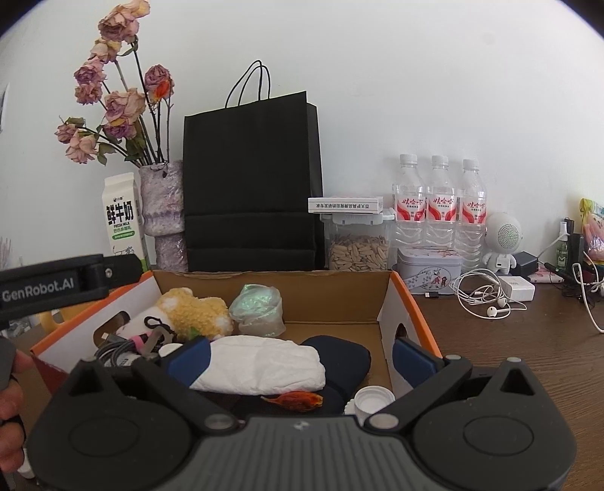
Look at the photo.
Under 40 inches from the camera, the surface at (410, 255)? Yes
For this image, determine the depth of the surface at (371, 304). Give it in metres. Its depth is about 0.334 metres.
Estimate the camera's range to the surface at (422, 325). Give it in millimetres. Looks like 196 millimetres.
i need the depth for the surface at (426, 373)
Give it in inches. It's 3.6 inches away.
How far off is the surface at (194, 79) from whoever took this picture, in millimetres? It's roughly 507 millimetres from the lens.
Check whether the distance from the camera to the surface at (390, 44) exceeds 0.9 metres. No
